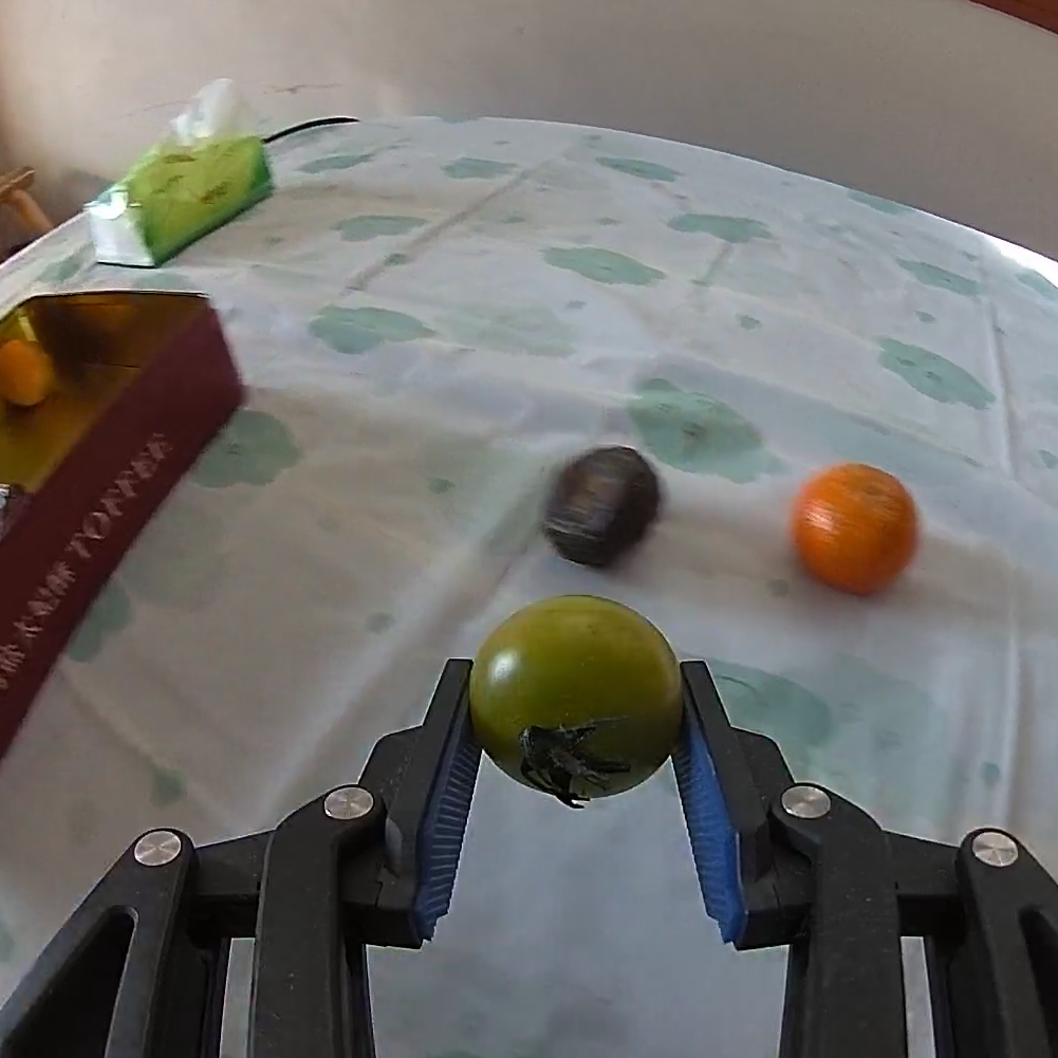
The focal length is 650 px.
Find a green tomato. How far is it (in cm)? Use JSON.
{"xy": [575, 707], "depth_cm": 9.5}
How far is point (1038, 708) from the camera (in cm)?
16.4
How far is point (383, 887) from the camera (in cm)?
6.6
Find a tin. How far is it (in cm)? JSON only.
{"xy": [81, 515], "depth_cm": 17.7}
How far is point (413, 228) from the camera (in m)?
0.37
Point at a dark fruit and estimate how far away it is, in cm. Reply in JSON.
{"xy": [605, 517], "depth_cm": 18.6}
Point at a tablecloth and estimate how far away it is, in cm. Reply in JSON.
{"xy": [1054, 388], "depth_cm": 28.3}
